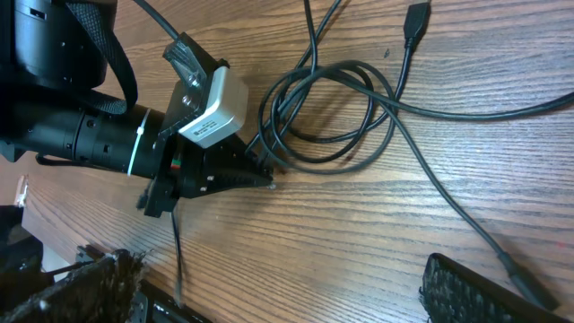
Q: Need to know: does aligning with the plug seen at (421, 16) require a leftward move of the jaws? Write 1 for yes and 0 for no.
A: 0
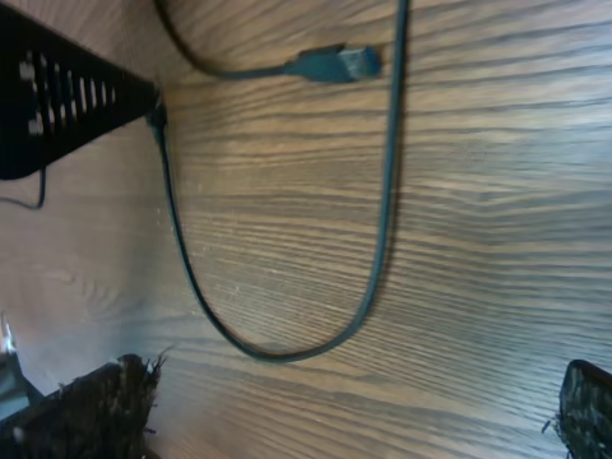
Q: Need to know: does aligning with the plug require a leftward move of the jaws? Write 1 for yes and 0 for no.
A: 1
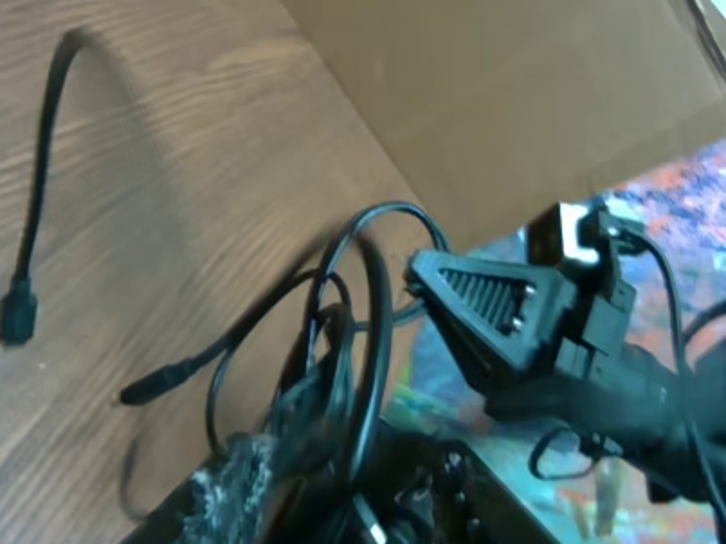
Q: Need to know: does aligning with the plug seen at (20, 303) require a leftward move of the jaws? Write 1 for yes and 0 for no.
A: 1
